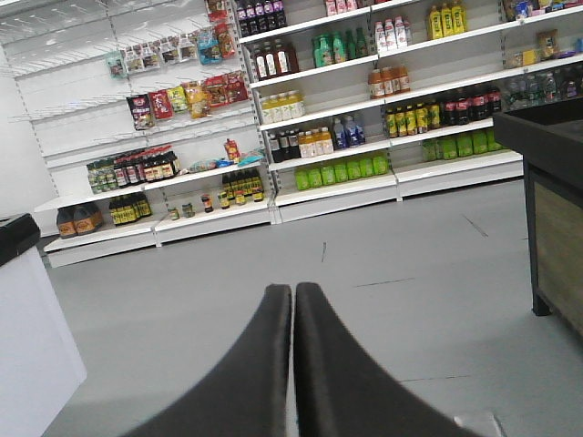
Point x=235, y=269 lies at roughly 2.65 meters from the camera.
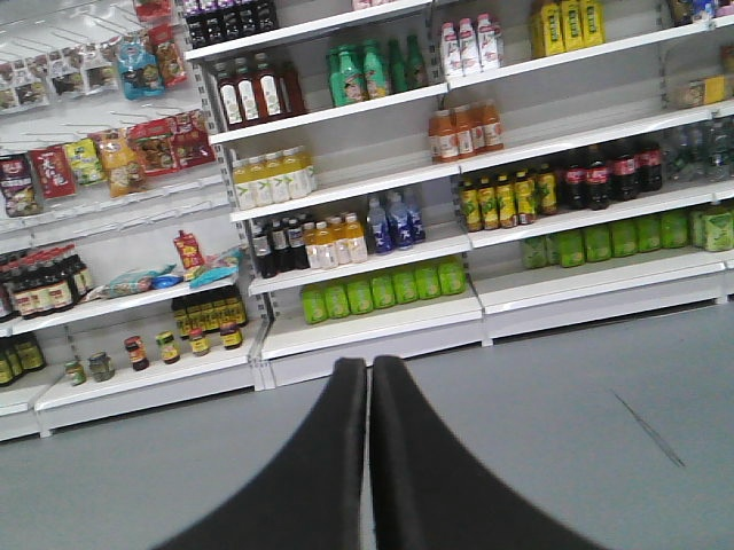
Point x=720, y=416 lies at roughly 1.52 meters from the camera.
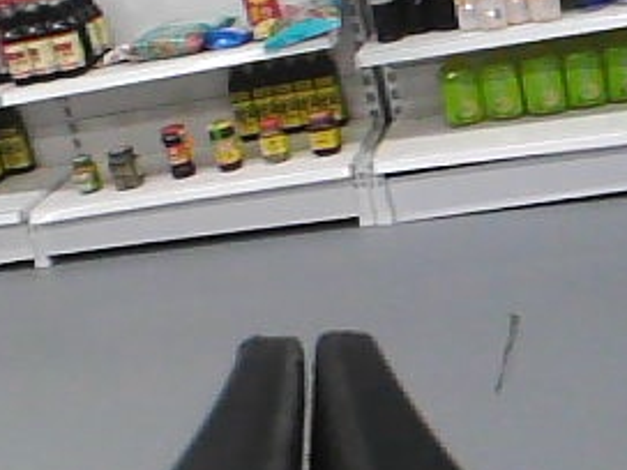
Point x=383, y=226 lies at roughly 2.70 meters from the camera.
